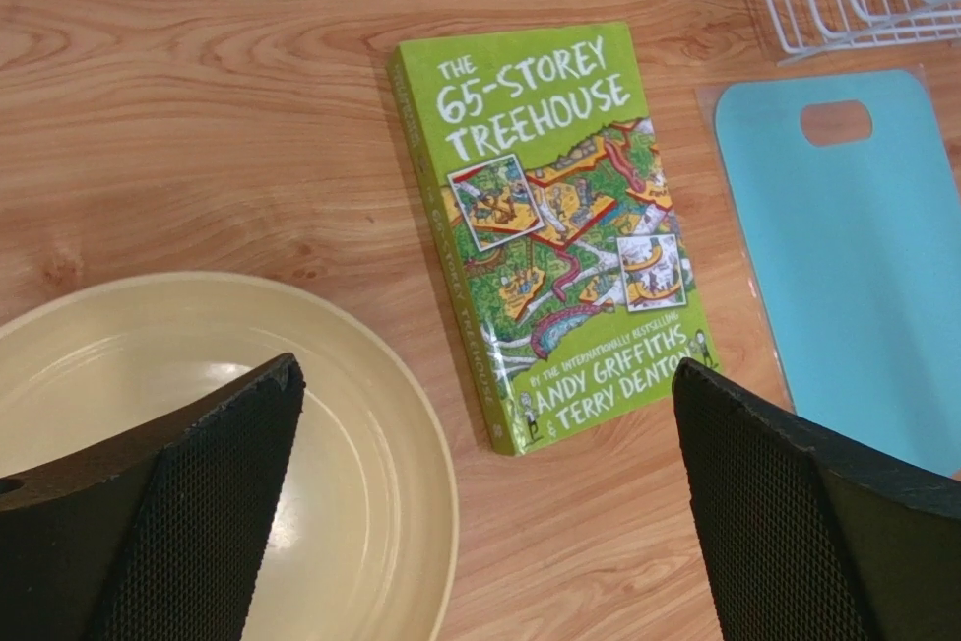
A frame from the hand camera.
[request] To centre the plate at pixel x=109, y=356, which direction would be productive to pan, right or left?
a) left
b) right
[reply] a)
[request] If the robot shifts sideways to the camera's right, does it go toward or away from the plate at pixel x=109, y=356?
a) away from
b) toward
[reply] a)
